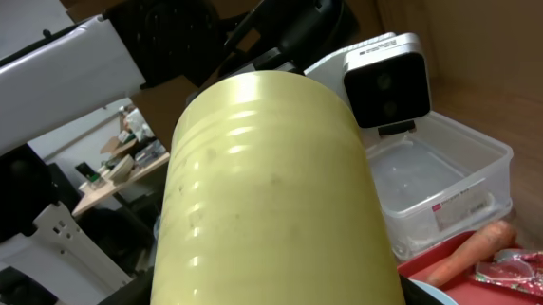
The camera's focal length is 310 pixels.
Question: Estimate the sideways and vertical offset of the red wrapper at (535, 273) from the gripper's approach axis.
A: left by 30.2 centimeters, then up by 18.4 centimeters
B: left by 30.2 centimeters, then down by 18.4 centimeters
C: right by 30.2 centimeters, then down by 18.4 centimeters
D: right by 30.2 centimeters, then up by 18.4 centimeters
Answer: C

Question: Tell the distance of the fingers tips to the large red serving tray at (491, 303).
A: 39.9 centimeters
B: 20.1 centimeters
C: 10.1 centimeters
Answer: A

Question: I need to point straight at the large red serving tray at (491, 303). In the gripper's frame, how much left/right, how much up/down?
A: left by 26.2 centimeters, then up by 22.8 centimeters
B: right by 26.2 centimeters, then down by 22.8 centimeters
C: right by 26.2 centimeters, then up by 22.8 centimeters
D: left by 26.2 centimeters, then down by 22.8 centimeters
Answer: B

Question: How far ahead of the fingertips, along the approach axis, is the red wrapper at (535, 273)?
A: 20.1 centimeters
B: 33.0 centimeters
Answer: A

